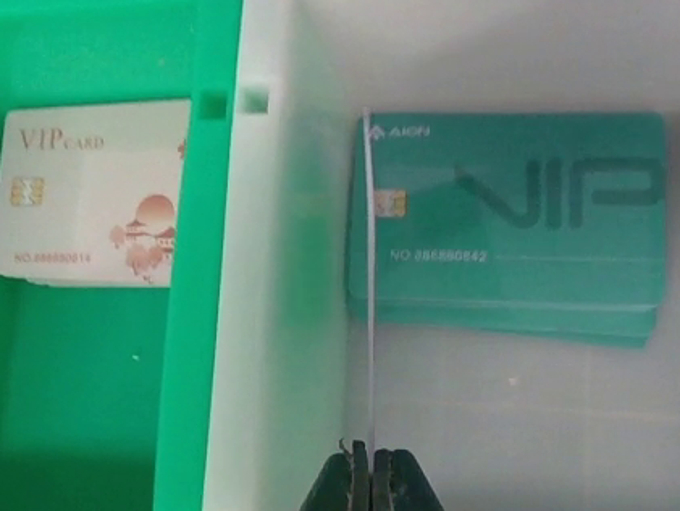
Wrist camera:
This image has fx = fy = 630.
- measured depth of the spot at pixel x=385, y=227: 7 inches.
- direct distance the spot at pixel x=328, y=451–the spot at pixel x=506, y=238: 3 inches.
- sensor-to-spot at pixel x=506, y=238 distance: 7 inches.
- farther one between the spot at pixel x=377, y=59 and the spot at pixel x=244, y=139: The spot at pixel x=377, y=59.
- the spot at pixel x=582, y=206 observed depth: 7 inches.
